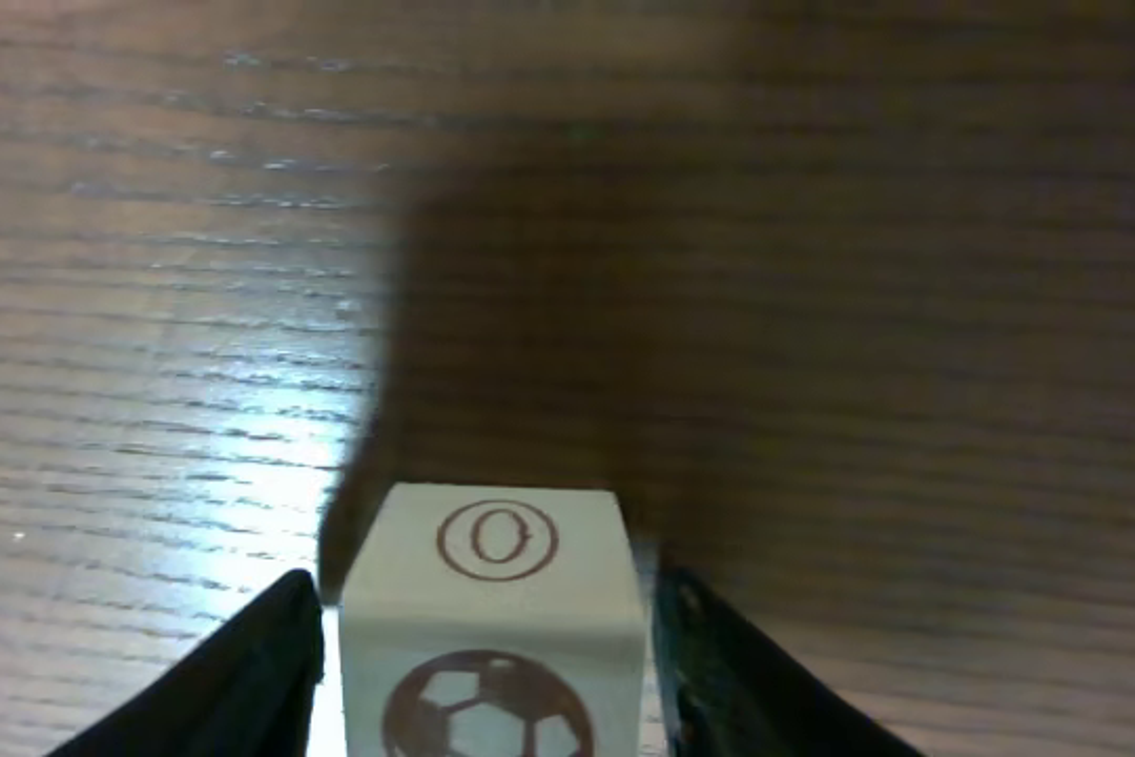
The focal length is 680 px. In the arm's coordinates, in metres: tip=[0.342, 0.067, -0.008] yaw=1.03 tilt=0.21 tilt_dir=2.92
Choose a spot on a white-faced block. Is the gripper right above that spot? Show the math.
White-faced block: at (484, 619)
Where the gripper would land: (471, 626)
Error right in the picture ≈ 0.003 m
Error up in the picture ≈ 0.016 m
Picture right, in the arm's axes = (cos(yaw), sin(yaw)) = (cos(1.03), sin(1.03)) = (0.515, 0.857)
Picture up, in the arm's axes = (-sin(yaw), cos(yaw)) = (-0.857, 0.515)
Move = error right · picture right + error up · picture up = 0.003 · (0.515, 0.857) + 0.016 · (-0.857, 0.515) = (-0.012, 0.011) m
Goal = tip + move = (0.342, 0.067) + (-0.012, 0.011) = (0.330, 0.078) m
Distance to move = √((-0.012)² + 0.011²) = 0.016 m
Lined up (within 0.02 m)? 0.016 < 0.02, so yes
